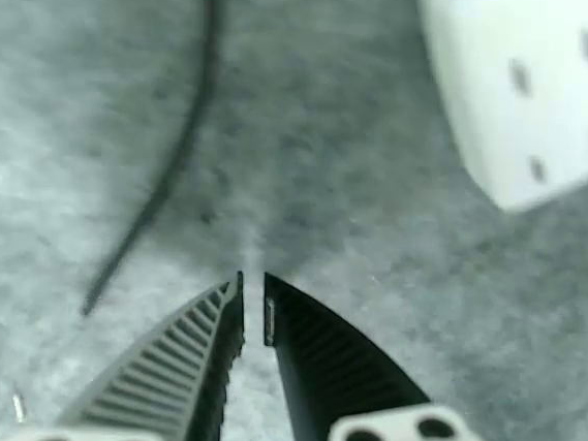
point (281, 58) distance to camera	10 cm
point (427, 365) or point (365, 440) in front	Point (365, 440)
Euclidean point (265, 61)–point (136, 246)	6 cm
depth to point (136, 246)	12 cm
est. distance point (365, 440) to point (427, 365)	9 cm
